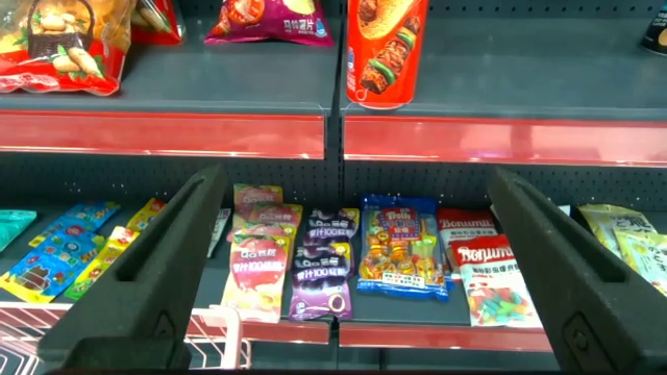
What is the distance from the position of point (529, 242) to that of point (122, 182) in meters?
0.852

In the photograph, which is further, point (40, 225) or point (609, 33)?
point (40, 225)

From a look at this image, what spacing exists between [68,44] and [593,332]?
0.447m

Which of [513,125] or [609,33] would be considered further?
[609,33]

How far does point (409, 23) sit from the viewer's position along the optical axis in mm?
262

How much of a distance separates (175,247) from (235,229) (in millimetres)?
648

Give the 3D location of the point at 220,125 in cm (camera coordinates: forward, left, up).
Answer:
(30.5, 10.3, 6.3)

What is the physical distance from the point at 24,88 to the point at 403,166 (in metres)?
0.597

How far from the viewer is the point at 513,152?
297mm

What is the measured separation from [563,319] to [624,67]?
406 millimetres

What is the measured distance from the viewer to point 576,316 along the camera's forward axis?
81mm

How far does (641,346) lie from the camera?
0.215 ft

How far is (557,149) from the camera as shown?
0.963 feet

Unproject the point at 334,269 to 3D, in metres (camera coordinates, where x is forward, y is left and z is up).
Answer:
(0.642, 0.000, -0.142)

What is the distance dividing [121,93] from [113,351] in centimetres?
34.6

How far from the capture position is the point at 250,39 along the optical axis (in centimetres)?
43.4

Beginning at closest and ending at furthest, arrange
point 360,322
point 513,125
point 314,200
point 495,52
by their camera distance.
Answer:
point 513,125, point 495,52, point 360,322, point 314,200

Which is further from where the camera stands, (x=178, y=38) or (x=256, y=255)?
(x=256, y=255)

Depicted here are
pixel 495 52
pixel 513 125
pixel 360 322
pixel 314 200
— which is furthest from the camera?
pixel 314 200

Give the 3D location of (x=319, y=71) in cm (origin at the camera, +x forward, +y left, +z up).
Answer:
(36.9, 1.6, 13.5)

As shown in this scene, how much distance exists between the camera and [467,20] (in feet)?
1.644

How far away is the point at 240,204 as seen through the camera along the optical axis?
76.2 cm

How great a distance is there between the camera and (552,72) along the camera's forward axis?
34.8cm
